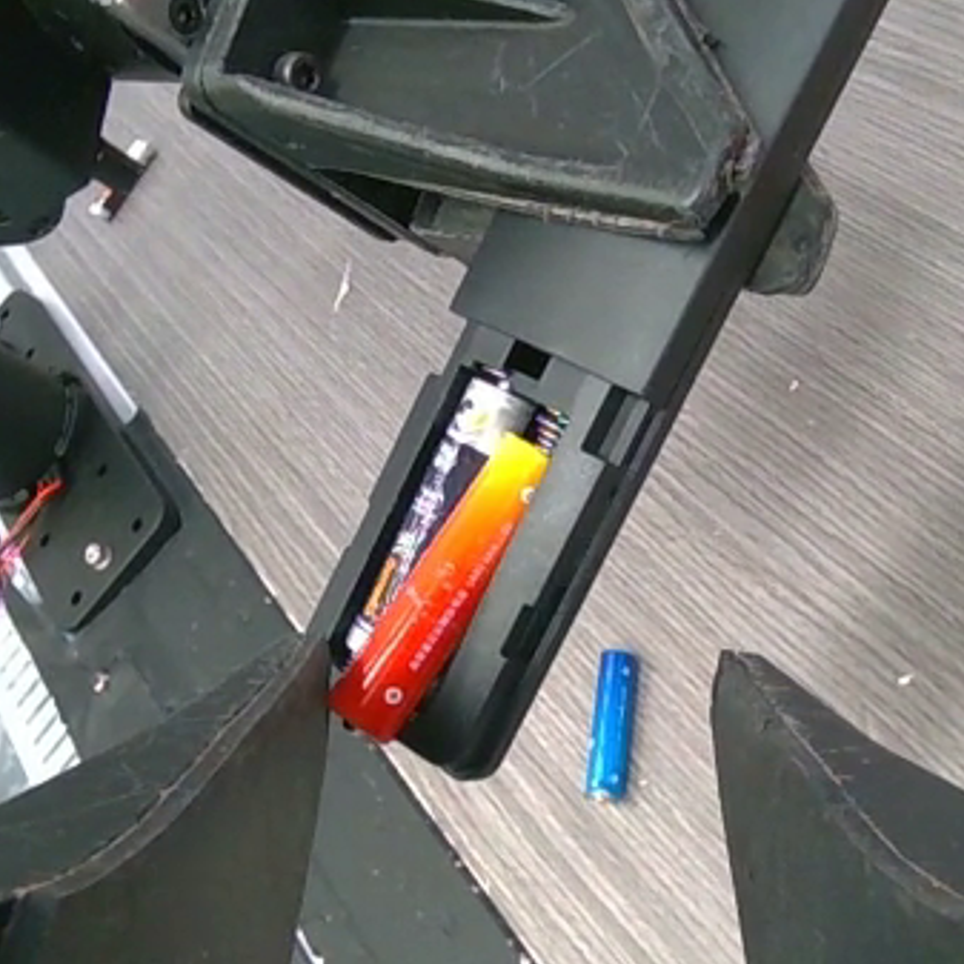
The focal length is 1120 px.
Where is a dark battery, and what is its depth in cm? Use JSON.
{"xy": [487, 413], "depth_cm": 14.8}
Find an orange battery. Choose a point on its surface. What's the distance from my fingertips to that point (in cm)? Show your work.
Where the fingertips would meet: pixel (518, 669), depth ~ 14.9 cm
Orange battery: pixel (410, 647), depth ~ 14.1 cm
Ahead = object depth - fingertip depth = 14.1 - 14.9 = -0.8 cm
Right of the fingertips ~ -1.3 cm
Down from the fingertips ~ -0.4 cm
Distance = sqrt(ahead**2 + right**2 + down**2) = sqrt((-0.8)**2 + (-1.3)**2 + (-0.4)**2) = 1.6 cm
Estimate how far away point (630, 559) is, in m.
0.340
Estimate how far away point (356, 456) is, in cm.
41.1
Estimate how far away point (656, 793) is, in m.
0.313
